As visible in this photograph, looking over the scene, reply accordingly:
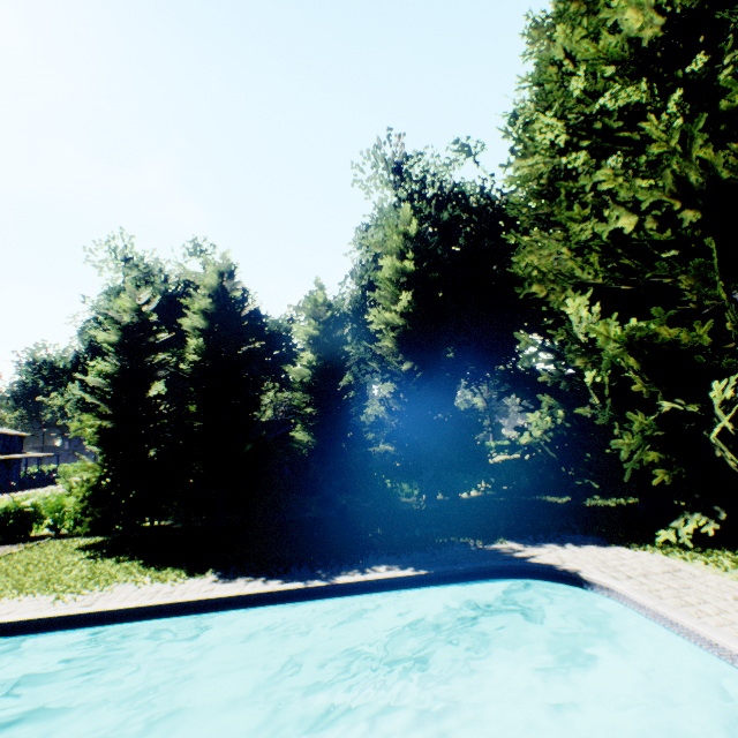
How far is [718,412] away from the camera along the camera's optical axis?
28.6ft

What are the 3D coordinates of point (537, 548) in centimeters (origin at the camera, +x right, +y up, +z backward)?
(537, -570, -1173)

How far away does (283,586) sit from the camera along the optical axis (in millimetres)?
9969

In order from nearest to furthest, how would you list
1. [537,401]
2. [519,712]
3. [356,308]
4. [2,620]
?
[519,712] < [2,620] < [537,401] < [356,308]

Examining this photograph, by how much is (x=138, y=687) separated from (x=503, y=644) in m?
9.46

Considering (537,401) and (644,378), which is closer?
(644,378)

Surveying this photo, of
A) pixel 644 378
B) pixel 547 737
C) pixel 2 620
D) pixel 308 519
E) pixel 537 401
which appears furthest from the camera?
pixel 308 519

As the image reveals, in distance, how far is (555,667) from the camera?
9031mm

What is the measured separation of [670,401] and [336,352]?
13705mm

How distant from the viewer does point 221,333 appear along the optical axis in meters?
19.3

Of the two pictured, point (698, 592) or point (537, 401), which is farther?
point (537, 401)

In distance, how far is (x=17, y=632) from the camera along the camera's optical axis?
905 cm

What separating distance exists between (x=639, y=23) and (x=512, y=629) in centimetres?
1861

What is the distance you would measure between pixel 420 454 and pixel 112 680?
41.2 feet

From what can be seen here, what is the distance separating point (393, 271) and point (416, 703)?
17.4 m

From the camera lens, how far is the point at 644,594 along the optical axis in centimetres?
811

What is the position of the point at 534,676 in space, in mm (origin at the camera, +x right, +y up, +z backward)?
(3952, -7339, -8812)

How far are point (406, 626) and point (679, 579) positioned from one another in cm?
682

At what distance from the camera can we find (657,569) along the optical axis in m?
9.50

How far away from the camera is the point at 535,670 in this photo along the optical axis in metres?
9.00

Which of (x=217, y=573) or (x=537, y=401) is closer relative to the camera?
(x=217, y=573)

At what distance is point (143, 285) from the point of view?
105 ft

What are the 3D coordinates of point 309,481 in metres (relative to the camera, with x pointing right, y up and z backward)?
(-2.77, -5.24, -17.20)
